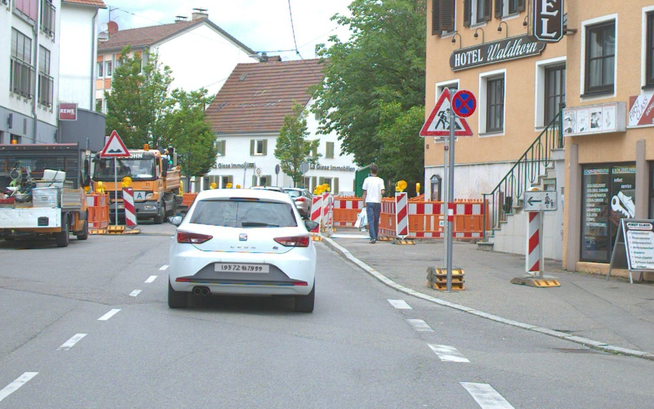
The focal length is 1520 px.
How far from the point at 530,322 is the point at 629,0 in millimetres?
9641

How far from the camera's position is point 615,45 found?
89.0ft

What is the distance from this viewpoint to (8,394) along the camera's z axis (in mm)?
10656

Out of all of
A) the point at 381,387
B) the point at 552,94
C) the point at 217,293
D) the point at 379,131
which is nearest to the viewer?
the point at 381,387

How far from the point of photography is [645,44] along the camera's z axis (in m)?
25.6

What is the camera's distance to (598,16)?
1070 inches

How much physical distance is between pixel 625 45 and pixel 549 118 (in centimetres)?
839

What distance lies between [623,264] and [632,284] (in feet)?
1.30

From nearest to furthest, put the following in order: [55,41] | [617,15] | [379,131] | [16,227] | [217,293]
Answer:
[217,293] < [617,15] < [16,227] < [379,131] < [55,41]

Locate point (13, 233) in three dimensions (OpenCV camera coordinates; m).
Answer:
(-6.66, 0.60, 32.20)

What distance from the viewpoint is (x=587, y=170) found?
27.4m

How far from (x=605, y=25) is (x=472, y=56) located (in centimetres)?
1264

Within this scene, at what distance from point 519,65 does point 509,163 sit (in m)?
2.39

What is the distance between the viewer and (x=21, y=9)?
5097 cm

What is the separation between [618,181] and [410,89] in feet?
84.5

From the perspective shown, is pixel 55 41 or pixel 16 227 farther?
pixel 55 41

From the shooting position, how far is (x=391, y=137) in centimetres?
5062

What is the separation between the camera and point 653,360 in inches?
580

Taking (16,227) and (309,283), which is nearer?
(309,283)

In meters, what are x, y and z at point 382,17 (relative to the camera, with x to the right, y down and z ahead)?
(1.93, -6.37, 52.04)

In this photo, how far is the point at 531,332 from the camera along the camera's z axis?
1741cm

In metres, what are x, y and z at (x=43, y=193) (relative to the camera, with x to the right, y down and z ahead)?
(-6.41, -0.24, 34.25)

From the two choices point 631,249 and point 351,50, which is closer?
point 631,249
